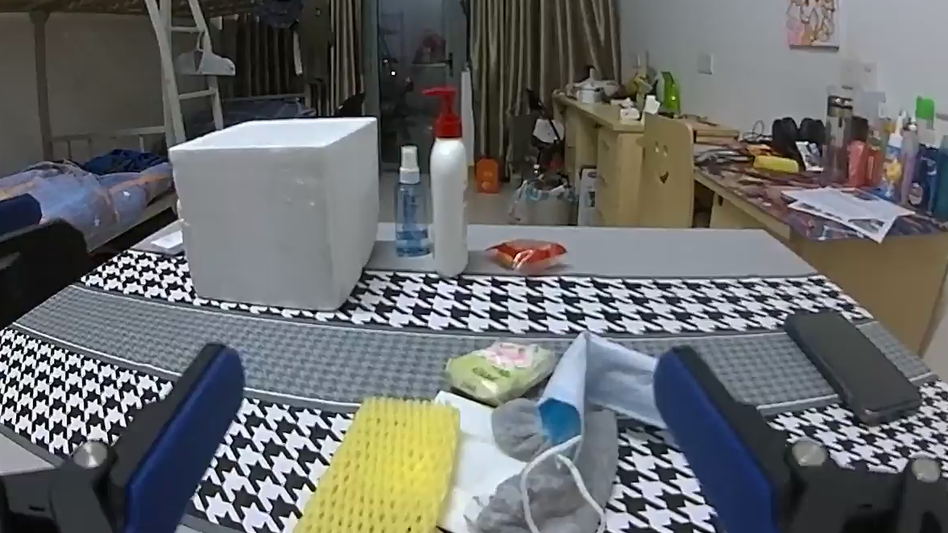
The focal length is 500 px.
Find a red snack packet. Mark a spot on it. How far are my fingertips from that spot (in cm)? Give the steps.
Where the fingertips would meet: pixel (452, 342), depth ≈ 12.9 cm
Red snack packet: pixel (525, 256), depth ≈ 53.7 cm
Ahead = object depth − fingertip depth = 53.7 − 12.9 = 40.8 cm
Right of the fingertips ≈ 8.3 cm
Down from the fingertips ≈ 1.8 cm
Straight-line distance = √(ahead² + right² + down²) = √(40.8² + 8.3² + 1.8²) = 41.7 cm
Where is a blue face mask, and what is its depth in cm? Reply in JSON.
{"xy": [597, 372], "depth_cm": 28.8}
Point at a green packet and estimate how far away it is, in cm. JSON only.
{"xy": [498, 372], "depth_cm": 34.3}
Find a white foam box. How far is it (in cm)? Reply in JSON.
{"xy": [279, 201], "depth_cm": 42.7}
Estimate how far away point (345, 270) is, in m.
0.47
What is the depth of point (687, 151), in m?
1.10
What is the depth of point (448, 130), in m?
0.51
